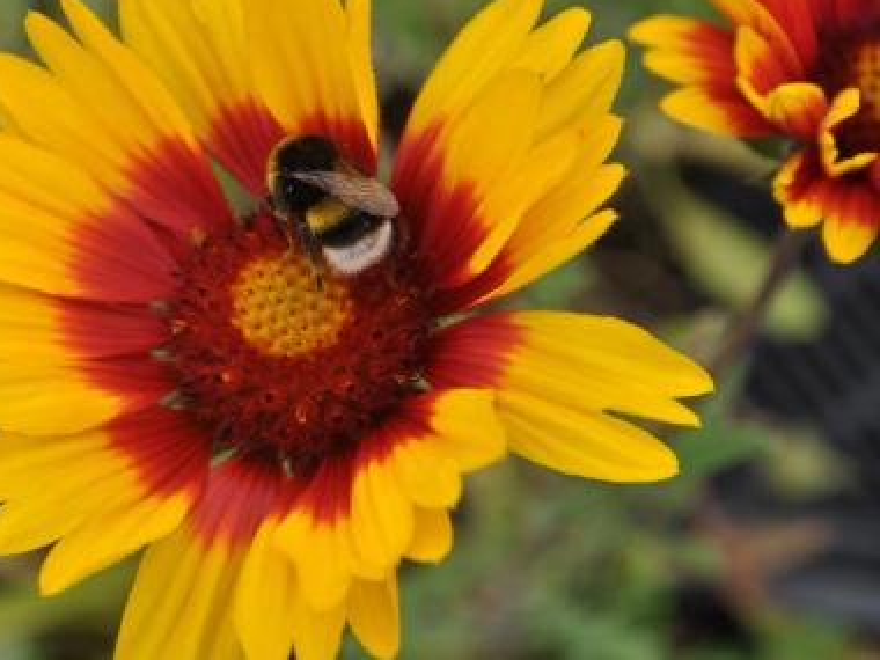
**Question:** Test: the bumblebee width greater than 20 mm? Yes or no?
**Answer:** No.

**Question:** Need to know how long the bumblebee is before moving on. Report lengths in mm.
**Answer:** About 15 mm.

**Question:** The yellow and red bicolor petal seen at (x=475, y=140) — real length? Report lengths in mm.
**Answer:** About 29 mm.

